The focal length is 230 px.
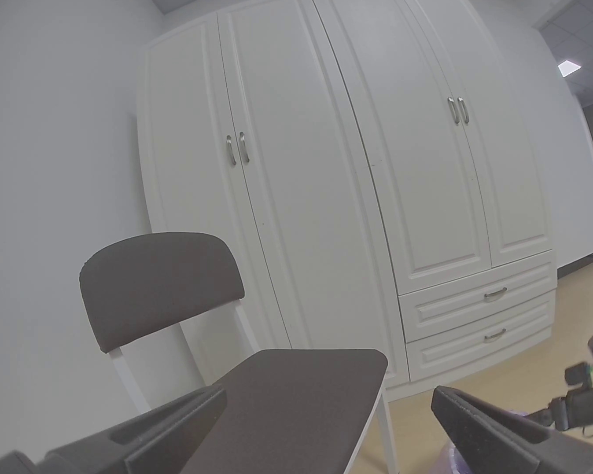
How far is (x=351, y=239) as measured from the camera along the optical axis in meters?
0.72

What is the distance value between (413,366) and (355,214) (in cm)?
59.9

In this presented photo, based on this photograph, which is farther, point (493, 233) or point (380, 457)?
point (493, 233)

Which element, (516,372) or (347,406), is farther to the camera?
(516,372)

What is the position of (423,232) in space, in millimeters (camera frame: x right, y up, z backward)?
(418, 27, -692)

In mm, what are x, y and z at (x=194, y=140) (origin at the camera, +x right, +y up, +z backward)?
(-363, 350, -775)

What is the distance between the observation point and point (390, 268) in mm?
702

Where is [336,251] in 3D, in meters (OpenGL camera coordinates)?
(0.126, -0.043, -0.722)

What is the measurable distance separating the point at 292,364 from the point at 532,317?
40.82 inches

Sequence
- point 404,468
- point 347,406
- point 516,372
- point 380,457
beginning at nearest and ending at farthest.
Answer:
point 347,406 < point 404,468 < point 380,457 < point 516,372

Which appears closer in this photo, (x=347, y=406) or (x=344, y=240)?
(x=347, y=406)

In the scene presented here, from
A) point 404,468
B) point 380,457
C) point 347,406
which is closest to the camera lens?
point 347,406

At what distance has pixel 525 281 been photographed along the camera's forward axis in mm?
629

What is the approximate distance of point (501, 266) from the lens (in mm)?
648

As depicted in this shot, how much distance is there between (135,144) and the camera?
42.31 inches

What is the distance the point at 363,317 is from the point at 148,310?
62.2 cm

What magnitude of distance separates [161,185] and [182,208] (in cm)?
12.8

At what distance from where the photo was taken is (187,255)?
0.53 meters

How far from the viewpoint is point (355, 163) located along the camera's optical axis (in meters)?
0.72

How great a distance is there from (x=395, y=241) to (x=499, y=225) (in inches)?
17.11

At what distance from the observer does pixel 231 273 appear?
0.61 meters

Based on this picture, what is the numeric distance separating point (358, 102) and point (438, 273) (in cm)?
64.7

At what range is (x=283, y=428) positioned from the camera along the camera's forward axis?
257 mm
